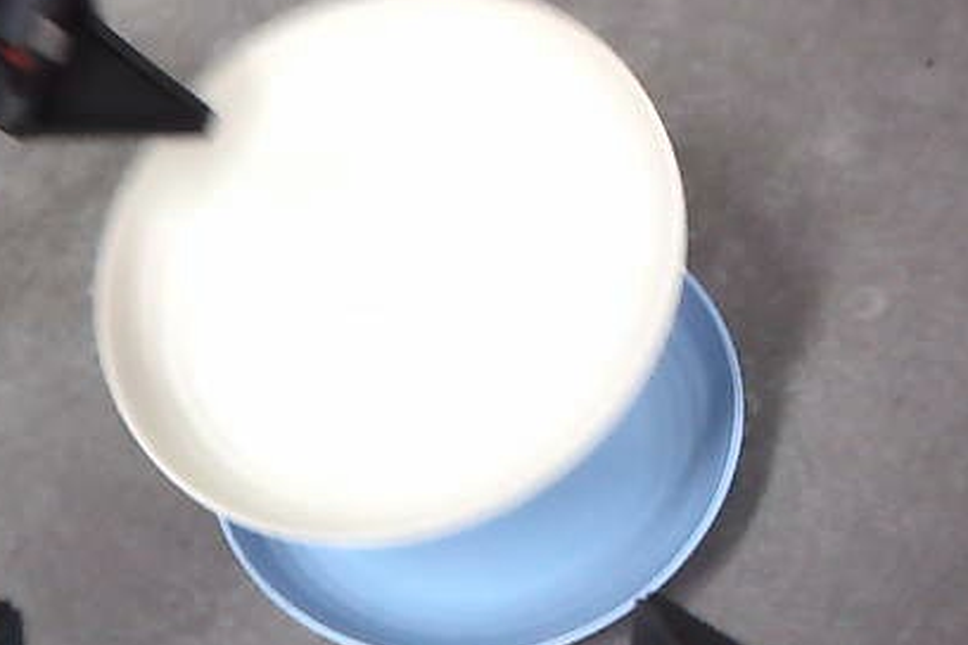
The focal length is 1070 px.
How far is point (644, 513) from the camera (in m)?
0.376
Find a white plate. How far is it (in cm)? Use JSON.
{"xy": [392, 264], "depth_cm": 36.8}
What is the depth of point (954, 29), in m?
0.464
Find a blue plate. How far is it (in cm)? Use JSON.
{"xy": [594, 548], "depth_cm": 37.6}
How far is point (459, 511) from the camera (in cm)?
31.9
